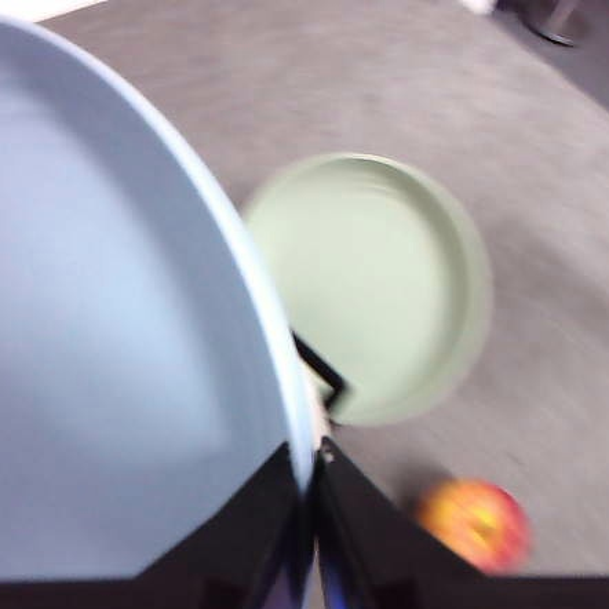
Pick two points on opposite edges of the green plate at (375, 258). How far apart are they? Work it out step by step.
Real span ≈ 18.7 cm
Opposite edges: (330, 154), (437, 399)
Span in pixels = √((437 - 330)² + (399 - 154)²) = 267 px
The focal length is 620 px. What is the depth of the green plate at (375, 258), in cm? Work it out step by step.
Depth = focal length · real span / span in pixels = 620 · 18.7 / 267 = 43.4 cm
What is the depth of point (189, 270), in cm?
14.6
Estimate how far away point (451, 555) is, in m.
0.085
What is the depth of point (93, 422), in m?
0.169
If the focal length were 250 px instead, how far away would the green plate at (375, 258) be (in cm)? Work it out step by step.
Depth = focal length · real span / span in pixels = 250 · 18.7 / 267 = 17.5 cm
